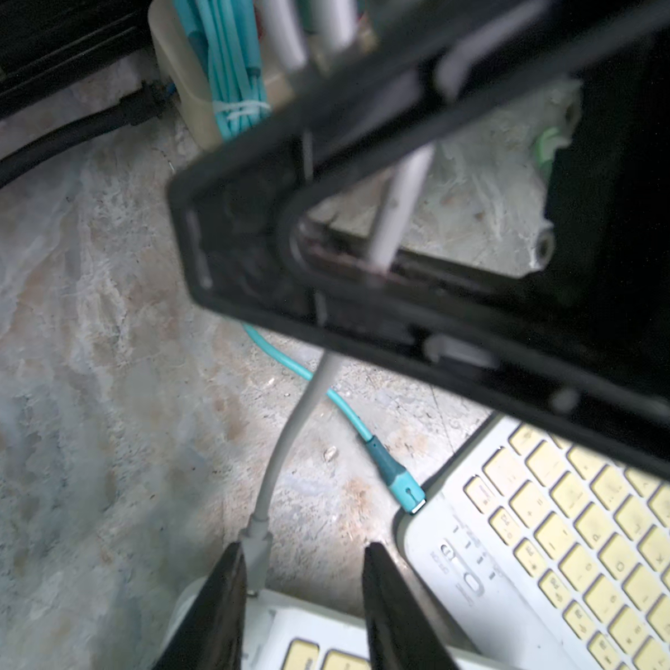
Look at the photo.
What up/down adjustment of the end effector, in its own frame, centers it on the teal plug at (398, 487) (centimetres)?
down by 3.2 centimetres
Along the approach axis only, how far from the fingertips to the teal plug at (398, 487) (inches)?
2.0 inches
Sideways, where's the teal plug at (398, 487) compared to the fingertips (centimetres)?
right by 3.9 centimetres
